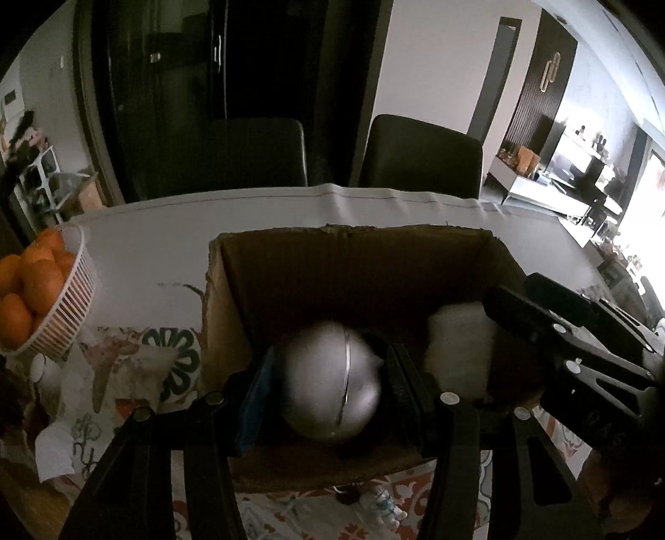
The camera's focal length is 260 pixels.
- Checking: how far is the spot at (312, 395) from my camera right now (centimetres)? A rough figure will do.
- I'd say 8 centimetres.
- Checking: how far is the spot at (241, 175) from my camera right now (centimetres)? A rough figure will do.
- I'd say 49 centimetres.
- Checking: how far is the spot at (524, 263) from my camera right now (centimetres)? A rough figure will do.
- I'd say 43 centimetres.
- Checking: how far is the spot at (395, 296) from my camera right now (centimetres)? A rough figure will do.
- I'd say 24 centimetres.
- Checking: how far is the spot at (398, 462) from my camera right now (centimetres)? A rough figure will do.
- I'd say 9 centimetres.
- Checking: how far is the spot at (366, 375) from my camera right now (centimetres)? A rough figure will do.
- I'd say 9 centimetres.
